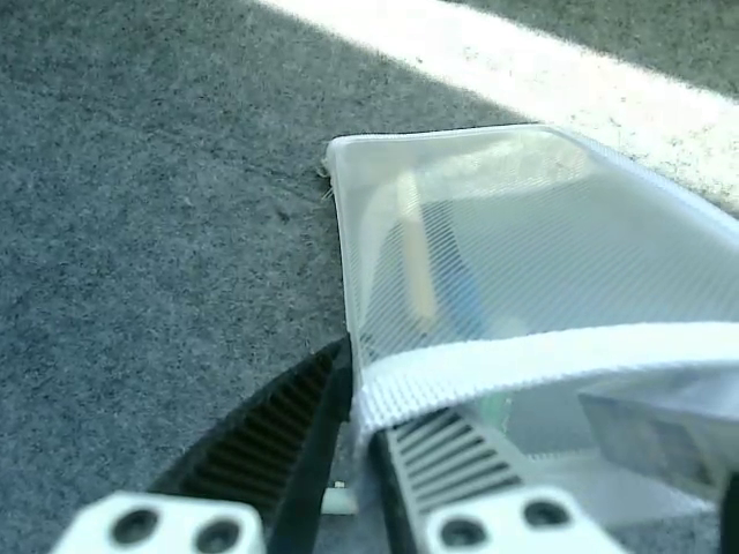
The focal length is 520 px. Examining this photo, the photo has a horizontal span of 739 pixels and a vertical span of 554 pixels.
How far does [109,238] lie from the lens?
0.927 feet

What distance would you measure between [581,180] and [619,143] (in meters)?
0.038

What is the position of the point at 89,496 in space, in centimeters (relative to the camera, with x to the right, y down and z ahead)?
(-14.1, 11.2, 26.6)

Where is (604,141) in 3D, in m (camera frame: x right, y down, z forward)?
(0.130, -0.074, 0.286)

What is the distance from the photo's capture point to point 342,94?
291 mm

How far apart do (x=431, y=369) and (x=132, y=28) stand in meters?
0.287

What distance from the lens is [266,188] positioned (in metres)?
0.285

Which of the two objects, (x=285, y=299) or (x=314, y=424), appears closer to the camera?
(x=314, y=424)

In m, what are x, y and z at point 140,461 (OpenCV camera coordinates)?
(-0.116, 0.094, 0.268)

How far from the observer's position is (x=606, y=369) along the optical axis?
0.106 metres

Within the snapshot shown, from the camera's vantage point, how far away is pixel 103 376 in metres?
0.274

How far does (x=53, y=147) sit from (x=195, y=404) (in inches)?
6.38

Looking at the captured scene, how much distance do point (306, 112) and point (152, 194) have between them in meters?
0.095

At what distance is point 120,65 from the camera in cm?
29.4

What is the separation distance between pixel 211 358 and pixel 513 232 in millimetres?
166

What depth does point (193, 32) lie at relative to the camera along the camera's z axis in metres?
0.296

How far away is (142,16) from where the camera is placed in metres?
0.298

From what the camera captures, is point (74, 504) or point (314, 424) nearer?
point (314, 424)

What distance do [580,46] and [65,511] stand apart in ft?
1.212

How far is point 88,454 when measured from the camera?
0.269 meters

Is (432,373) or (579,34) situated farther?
(579,34)
